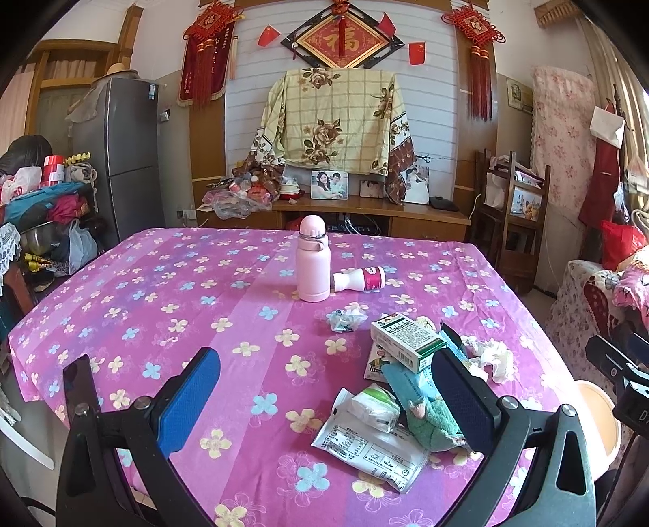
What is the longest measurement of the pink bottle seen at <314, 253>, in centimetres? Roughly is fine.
17 cm
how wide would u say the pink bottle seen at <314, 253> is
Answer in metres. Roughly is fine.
0.06 m
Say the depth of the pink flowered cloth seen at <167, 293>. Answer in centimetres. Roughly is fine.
51 cm
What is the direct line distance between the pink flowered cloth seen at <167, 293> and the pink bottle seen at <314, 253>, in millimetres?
371 mm
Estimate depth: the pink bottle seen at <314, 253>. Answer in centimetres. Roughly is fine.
45 cm
